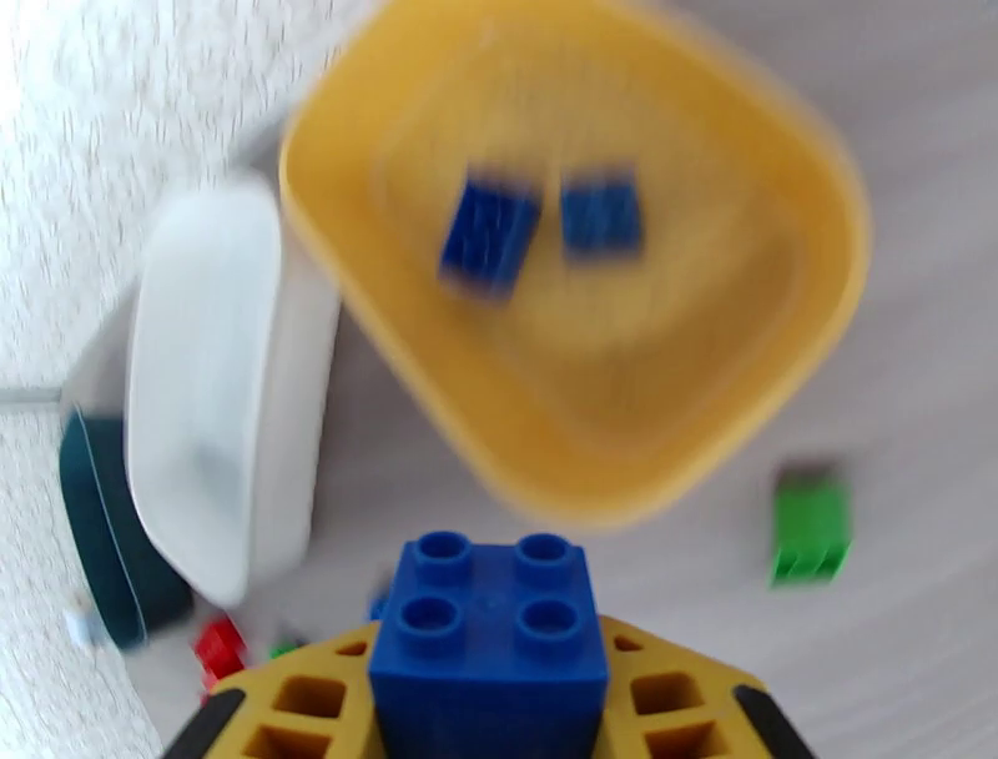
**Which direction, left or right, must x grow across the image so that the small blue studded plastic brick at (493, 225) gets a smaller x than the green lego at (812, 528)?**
right

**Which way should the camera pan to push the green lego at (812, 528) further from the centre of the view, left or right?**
left

